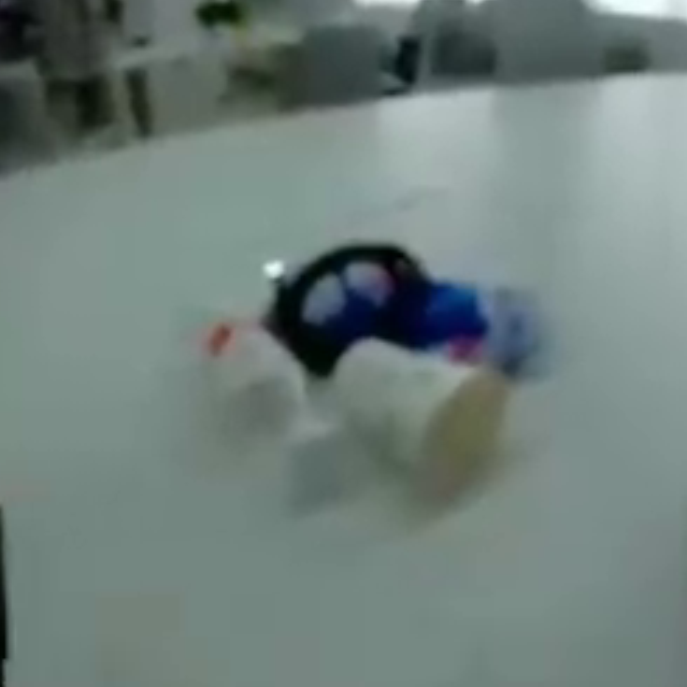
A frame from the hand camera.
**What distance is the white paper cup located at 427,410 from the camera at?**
I'd say 28.7 centimeters.

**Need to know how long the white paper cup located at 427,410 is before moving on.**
close to 9.5 centimeters

